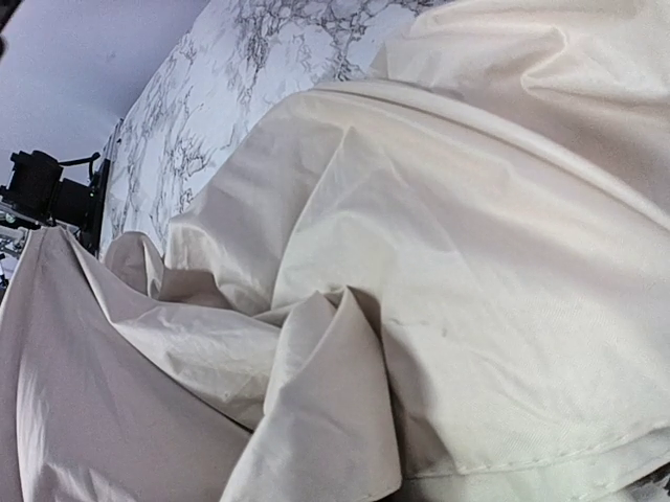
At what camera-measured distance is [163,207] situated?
0.868ft

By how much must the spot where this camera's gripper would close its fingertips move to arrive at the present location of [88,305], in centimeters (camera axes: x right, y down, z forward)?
(-7.5, -3.4, 0.1)

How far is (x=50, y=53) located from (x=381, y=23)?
0.62 metres

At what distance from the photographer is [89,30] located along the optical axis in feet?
1.44

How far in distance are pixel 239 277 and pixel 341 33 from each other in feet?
0.51

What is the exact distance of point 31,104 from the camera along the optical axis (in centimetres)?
49.5

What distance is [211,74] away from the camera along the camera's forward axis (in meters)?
0.29

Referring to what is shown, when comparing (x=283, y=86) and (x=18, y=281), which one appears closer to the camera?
(x=18, y=281)

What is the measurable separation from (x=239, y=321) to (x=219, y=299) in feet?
0.07

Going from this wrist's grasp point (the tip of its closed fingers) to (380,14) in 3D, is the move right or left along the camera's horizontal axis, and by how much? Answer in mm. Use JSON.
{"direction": "right", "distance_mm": 28}

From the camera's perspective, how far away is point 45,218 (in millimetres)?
399

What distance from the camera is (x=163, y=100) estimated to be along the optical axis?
384 millimetres

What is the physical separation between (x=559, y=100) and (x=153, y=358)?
143mm

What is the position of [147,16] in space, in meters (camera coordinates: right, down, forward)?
(-0.295, -0.382, 0.458)

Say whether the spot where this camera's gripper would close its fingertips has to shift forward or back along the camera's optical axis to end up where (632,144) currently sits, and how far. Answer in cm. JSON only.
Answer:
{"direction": "back", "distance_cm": 2.3}

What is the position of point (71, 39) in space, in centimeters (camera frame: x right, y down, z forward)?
(-43.3, -35.7, 43.5)

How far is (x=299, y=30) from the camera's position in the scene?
212 millimetres

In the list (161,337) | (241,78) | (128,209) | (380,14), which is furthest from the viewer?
(128,209)

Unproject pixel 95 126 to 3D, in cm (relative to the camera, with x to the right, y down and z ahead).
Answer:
(-45.9, -24.4, 59.1)

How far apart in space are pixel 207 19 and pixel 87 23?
0.25 metres

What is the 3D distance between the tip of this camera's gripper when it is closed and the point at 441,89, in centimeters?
11.7

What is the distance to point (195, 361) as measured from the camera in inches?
3.40

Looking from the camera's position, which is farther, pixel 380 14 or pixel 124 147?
pixel 124 147

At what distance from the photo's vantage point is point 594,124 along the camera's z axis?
8.1cm

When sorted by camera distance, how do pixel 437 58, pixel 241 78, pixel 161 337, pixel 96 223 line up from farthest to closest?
pixel 96 223 → pixel 241 78 → pixel 437 58 → pixel 161 337

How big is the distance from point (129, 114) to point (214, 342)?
0.60m

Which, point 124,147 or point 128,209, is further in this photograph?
point 124,147
